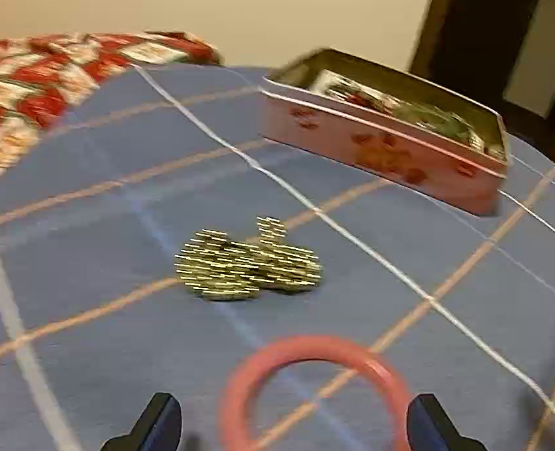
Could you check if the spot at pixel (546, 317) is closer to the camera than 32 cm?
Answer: yes
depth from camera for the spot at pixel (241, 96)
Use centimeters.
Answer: 37.7 cm
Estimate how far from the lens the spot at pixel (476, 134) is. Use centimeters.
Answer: 38.4 cm
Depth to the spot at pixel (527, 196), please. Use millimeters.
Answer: 326 mm
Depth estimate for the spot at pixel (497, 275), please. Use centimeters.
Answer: 22.8 cm
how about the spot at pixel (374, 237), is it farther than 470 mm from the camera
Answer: no
